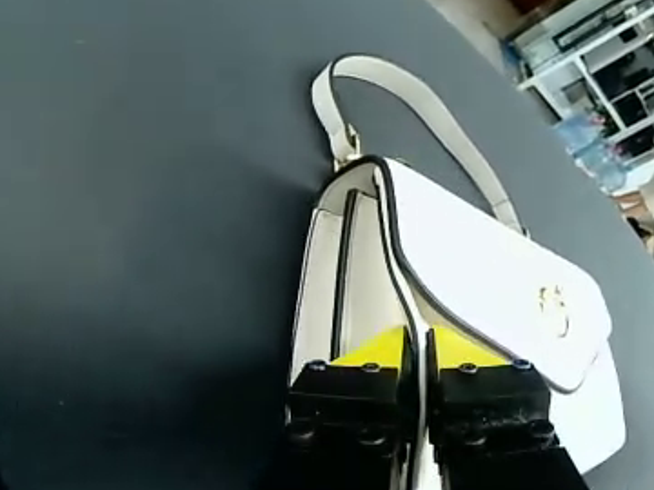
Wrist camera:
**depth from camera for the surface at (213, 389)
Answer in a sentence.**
Relative to the camera, the surface at (213, 389) sits at a depth of 12.7 cm.

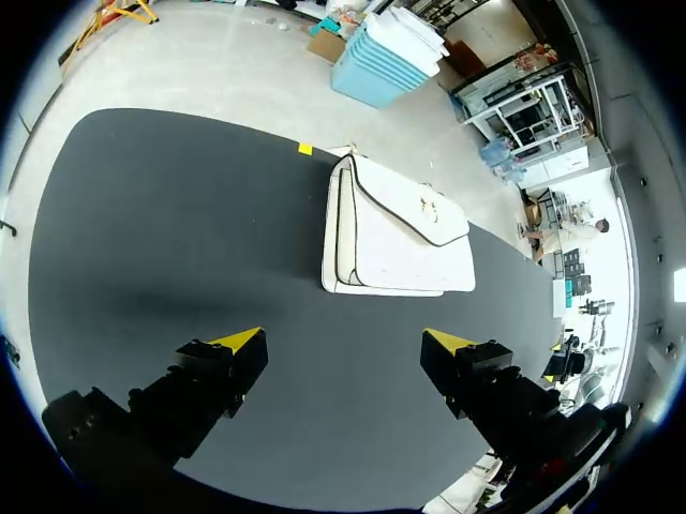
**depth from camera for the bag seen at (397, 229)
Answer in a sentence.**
Relative to the camera, the bag seen at (397, 229) sits at a depth of 20.4 cm.

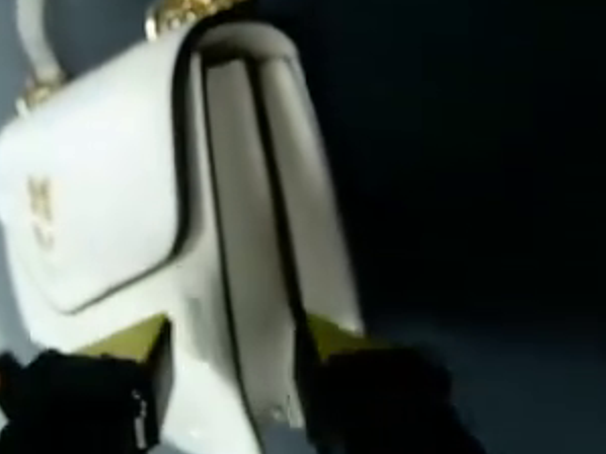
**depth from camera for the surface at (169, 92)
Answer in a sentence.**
Relative to the camera, the surface at (169, 92) sits at a depth of 10.4 cm.

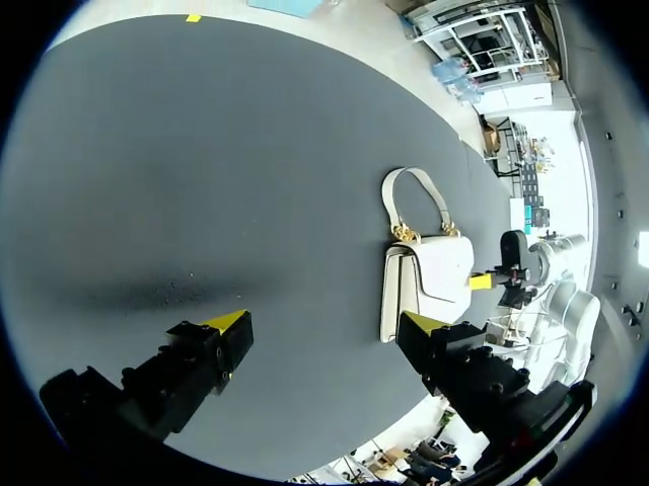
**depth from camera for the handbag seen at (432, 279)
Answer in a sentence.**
Relative to the camera, the handbag seen at (432, 279) sits at a depth of 24.7 cm.

